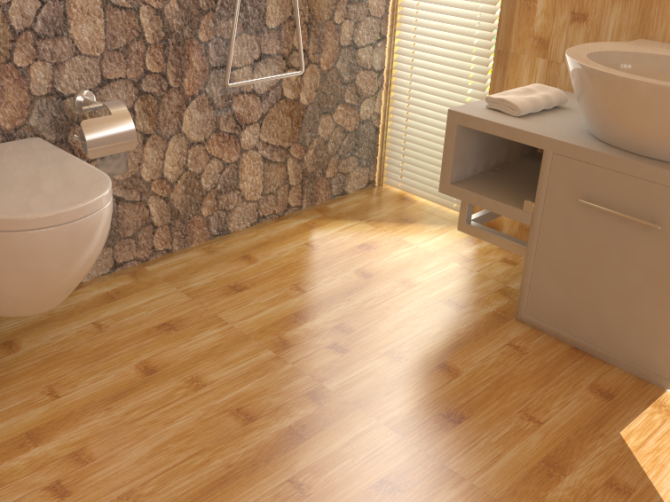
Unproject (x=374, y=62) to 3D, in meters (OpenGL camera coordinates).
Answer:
(0.15, 0.72, -3.00)

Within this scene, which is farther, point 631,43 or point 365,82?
point 365,82

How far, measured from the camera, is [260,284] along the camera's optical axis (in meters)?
2.49

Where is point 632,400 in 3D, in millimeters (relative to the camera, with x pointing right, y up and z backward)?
(753, -378, -2055)

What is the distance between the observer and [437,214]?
10.1 ft

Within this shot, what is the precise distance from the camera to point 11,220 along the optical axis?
1630 mm

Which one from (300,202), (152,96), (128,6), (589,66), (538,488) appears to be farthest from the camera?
(300,202)

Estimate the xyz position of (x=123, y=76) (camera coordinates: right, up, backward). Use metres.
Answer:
(-0.61, 0.51, -2.24)

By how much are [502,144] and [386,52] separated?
718mm

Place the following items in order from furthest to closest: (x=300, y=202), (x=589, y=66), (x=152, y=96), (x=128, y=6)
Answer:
(x=300, y=202)
(x=152, y=96)
(x=128, y=6)
(x=589, y=66)

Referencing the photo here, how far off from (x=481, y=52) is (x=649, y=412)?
1.37 meters

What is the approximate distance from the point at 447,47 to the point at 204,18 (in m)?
0.95

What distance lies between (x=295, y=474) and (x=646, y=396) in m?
0.95

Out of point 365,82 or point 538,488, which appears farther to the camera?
point 365,82

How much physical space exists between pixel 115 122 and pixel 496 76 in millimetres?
1358

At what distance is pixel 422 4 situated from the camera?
2.91m

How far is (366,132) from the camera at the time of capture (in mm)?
3105

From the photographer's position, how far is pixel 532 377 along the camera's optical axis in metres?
2.12

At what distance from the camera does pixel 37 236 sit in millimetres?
1663

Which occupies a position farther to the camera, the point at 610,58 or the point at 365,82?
the point at 365,82

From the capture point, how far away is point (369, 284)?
8.30ft

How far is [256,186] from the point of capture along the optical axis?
2780 millimetres

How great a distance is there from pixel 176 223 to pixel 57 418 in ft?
2.91
